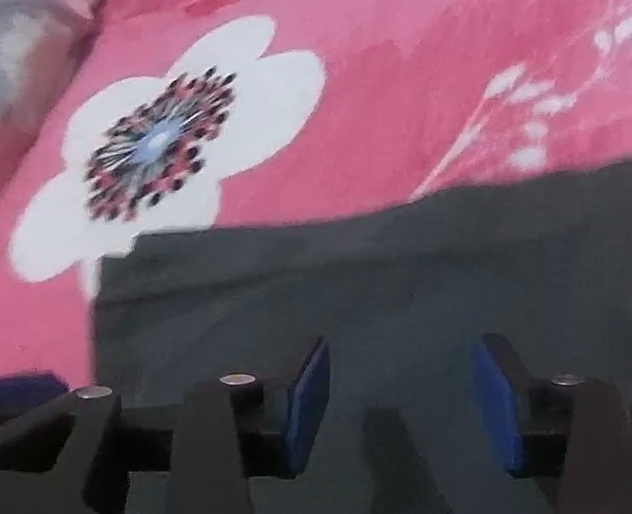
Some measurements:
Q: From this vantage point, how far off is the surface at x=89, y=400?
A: 9.0 cm
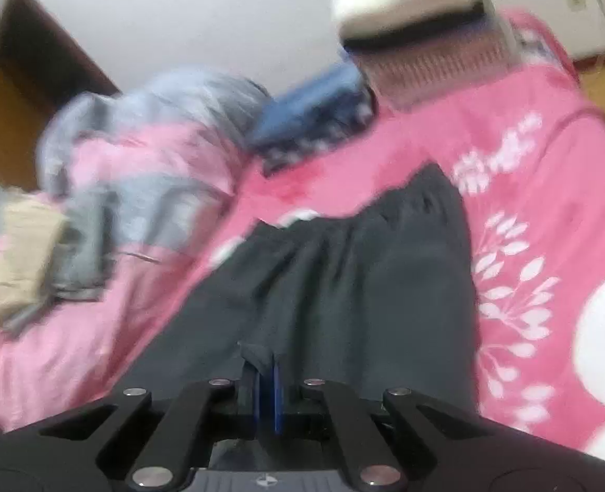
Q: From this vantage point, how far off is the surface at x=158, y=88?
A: 81.9 cm
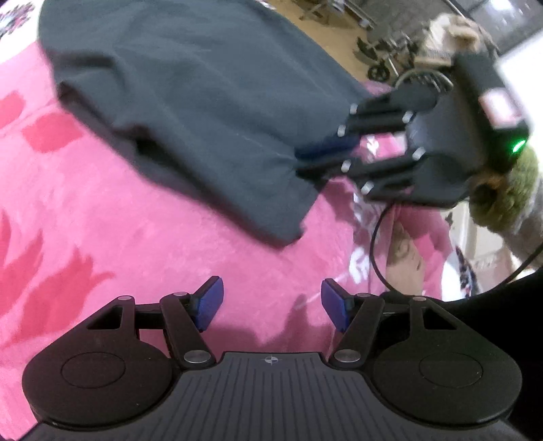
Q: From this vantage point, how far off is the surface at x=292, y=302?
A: 18.5 cm
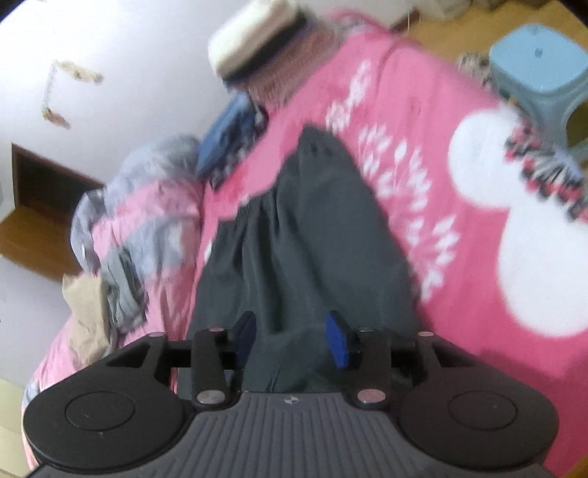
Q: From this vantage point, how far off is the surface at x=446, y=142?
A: 20.6 cm
